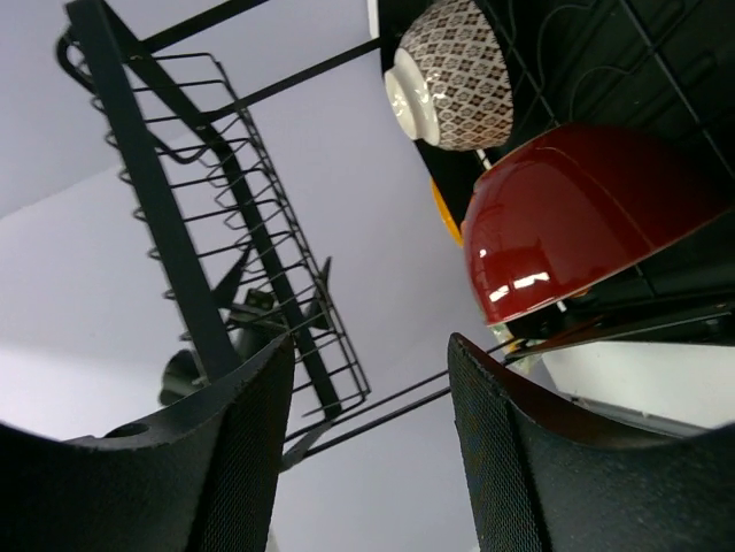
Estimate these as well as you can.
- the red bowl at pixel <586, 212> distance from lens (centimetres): 17
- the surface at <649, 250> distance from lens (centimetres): 16
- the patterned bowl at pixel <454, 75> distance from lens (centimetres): 30
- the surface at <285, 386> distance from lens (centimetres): 13
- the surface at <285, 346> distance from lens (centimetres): 14
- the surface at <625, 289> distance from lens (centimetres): 30
